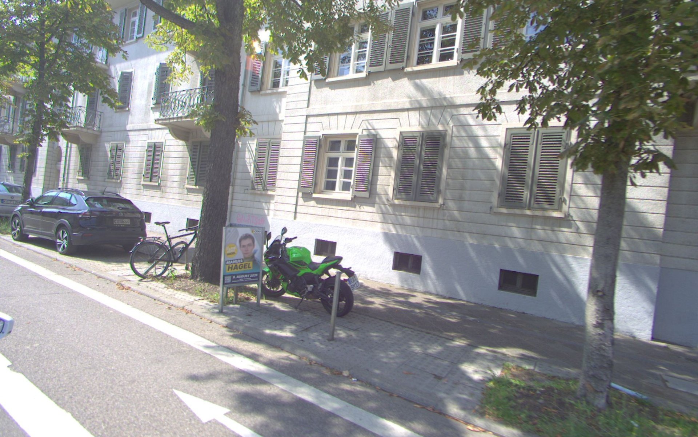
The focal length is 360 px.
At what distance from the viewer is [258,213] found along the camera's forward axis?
40.1 ft

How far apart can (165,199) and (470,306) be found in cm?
1299

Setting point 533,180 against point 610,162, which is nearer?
point 610,162

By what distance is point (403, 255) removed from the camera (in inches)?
365

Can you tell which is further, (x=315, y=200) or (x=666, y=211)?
(x=315, y=200)

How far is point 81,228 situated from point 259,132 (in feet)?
19.9

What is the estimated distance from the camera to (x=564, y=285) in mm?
7203

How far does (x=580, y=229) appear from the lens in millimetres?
7148

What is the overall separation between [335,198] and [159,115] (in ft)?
34.3

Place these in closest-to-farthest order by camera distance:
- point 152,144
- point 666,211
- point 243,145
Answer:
point 666,211 → point 243,145 → point 152,144

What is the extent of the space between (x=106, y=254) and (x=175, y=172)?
649 centimetres

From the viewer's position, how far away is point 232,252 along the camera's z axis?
539 centimetres

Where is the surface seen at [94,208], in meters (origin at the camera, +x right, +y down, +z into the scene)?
(-6.01, -0.45, 8.44)

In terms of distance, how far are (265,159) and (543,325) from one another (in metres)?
9.38

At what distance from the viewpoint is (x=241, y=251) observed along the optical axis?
5.51 metres

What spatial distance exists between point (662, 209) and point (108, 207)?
38.8ft

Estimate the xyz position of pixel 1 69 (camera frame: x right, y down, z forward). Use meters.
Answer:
(-10.83, -4.74, 11.13)

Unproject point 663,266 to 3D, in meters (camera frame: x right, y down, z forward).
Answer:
(5.82, 0.68, 6.67)

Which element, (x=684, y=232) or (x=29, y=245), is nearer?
(x=684, y=232)

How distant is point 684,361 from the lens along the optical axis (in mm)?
5529

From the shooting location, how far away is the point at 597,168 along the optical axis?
3509mm

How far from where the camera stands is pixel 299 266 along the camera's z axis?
590 centimetres

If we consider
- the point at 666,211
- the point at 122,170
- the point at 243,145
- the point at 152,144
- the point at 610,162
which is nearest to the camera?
the point at 610,162
